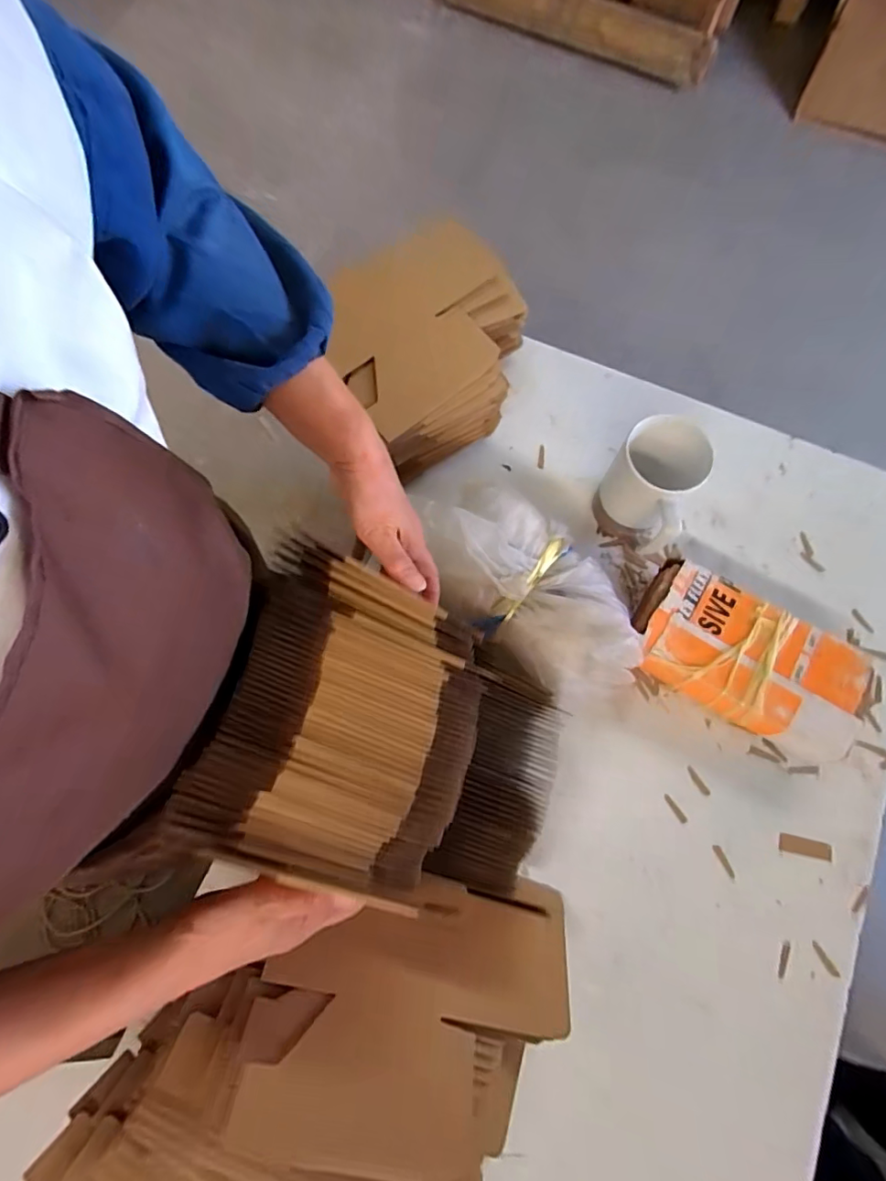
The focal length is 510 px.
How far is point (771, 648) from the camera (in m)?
0.516
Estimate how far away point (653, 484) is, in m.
0.491
